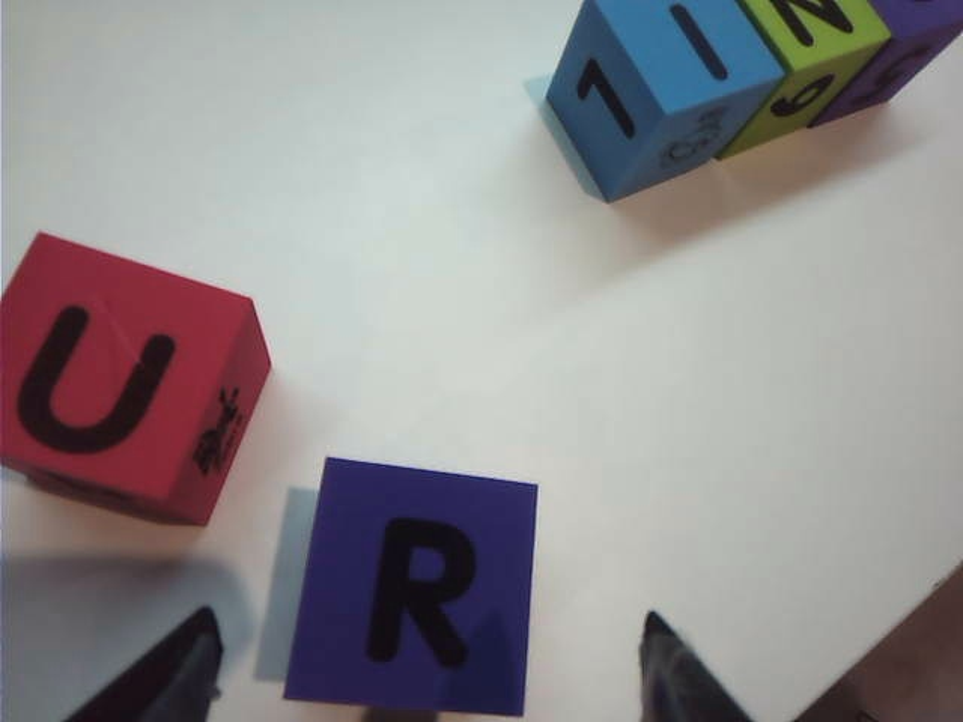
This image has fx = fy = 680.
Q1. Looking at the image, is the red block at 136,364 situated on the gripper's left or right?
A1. left

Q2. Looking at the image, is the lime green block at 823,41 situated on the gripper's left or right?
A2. right

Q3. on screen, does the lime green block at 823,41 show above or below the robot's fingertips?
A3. above

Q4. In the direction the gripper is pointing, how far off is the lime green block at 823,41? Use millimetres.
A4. 196

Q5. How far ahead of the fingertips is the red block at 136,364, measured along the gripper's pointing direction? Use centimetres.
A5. 6.9

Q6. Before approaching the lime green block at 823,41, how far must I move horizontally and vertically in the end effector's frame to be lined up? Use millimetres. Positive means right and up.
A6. [121, 62]

